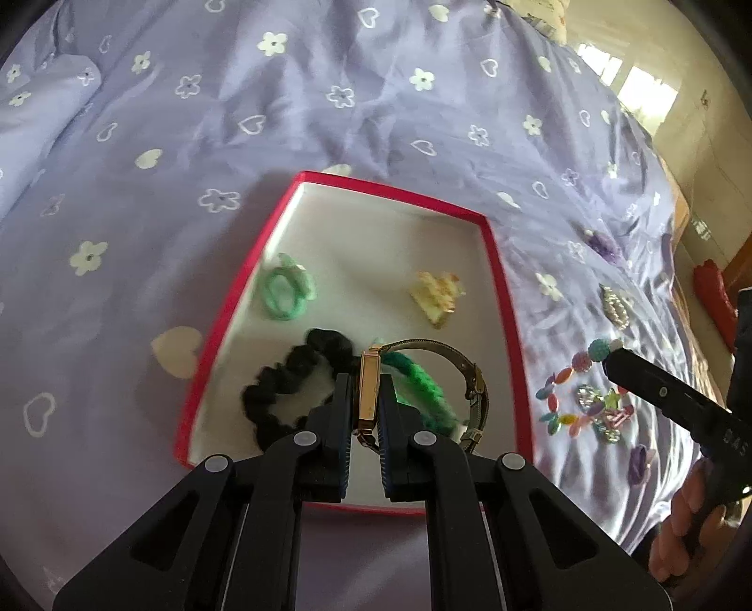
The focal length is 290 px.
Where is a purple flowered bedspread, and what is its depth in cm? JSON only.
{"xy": [329, 104], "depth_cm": 34.3}
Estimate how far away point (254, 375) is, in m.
0.177
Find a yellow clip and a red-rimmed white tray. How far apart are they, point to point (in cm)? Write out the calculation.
Yellow clip: pixel (437, 294), depth ≈ 21.8 cm
Red-rimmed white tray: pixel (505, 301), depth ≈ 23.0 cm
Offset in the image plane ≈ 6.6 cm
Depth offset = 23.0 - 21.8 = 1.2 cm
Total distance = √(offset in the image plane² + depth offset²) = √(6.6² + 1.2²) = 6.7 cm
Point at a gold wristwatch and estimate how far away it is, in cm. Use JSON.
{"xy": [370, 390], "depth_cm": 11.0}
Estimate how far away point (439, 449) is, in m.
0.073
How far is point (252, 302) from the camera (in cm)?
20.5
